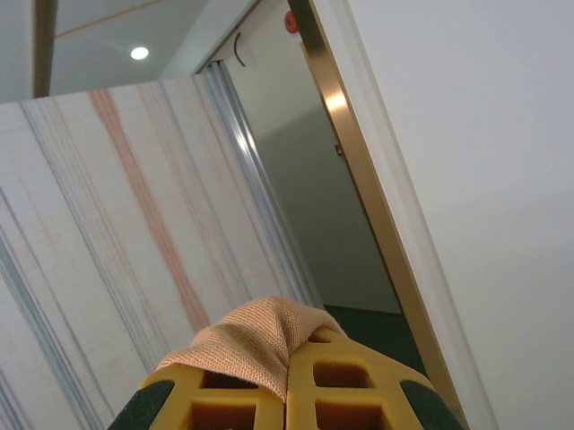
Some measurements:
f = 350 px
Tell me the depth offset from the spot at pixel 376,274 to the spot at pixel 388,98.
-2262 mm.

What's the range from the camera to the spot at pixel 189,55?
3254 mm.

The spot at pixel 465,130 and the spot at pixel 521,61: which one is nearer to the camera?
The spot at pixel 521,61.

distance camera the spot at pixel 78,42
2528 mm.

